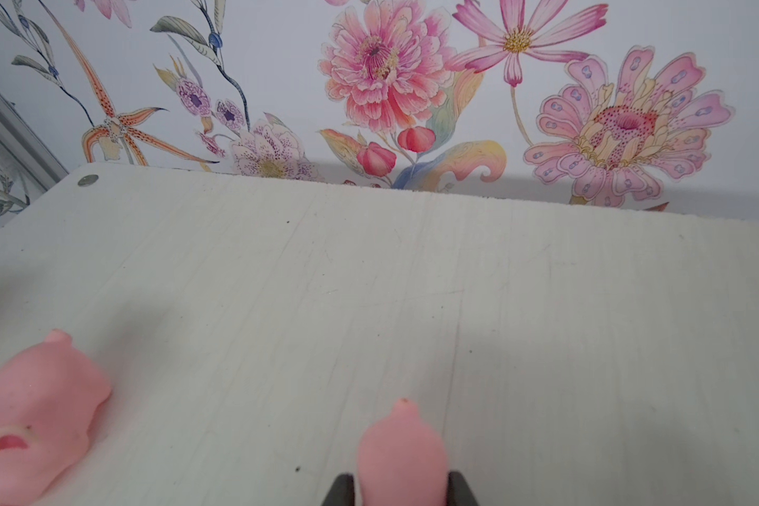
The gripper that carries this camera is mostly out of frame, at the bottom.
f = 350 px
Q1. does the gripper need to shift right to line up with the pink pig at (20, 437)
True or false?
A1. false

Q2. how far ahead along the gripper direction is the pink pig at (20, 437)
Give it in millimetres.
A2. 9

